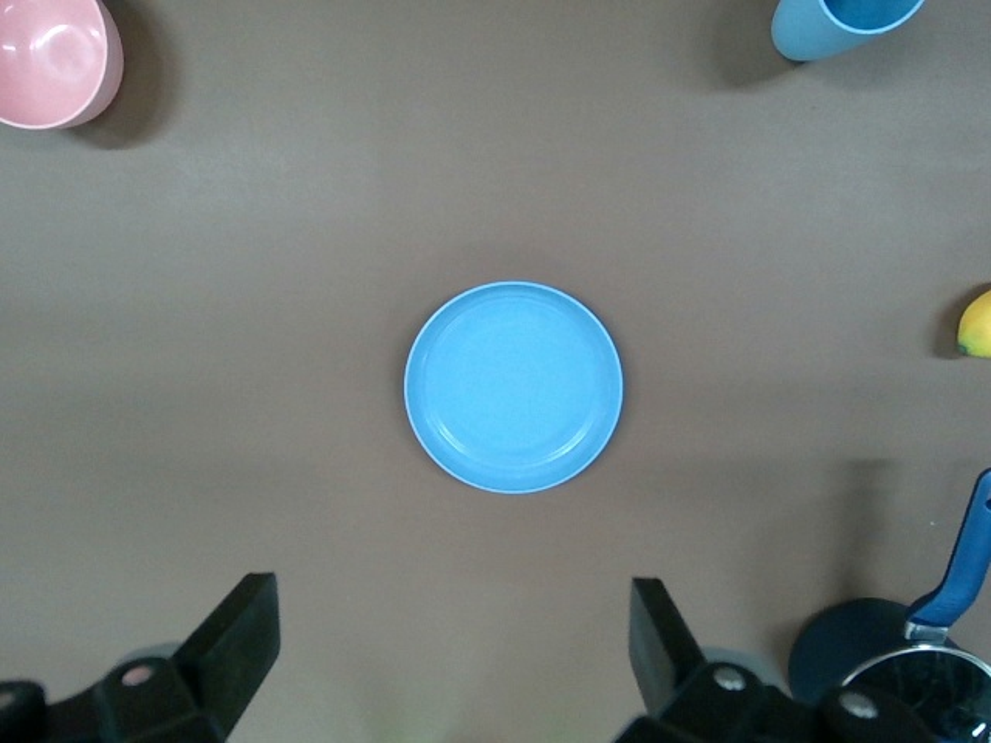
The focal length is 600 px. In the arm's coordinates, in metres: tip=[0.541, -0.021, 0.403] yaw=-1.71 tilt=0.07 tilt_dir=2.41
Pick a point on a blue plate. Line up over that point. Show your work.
Blue plate: at (514, 372)
Going straight down, the gripper lands at: (501, 361)
Gap right in the image ≈ 0.013 m
Gap up in the image ≈ -0.011 m
Image right, in the arm's axes = (cos(yaw), sin(yaw)) = (cos(-1.71), sin(-1.71)) = (-0.139, -0.990)
Image up, in the arm's axes = (-sin(yaw), cos(yaw)) = (0.990, -0.139)
Move = gap right · image right + gap up · image up = 0.013 · (-0.139, -0.990) + (-0.011) · (0.990, -0.139) = (-0.013, -0.011) m
Target = tip + move = (0.541, -0.021) + (-0.013, -0.011) = (0.528, -0.032) m
Length of the move = √((-0.013)² + (-0.011)²) = 0.017 m
Lined up already (within 0.02 m)? 0.017 < 0.02, so yes
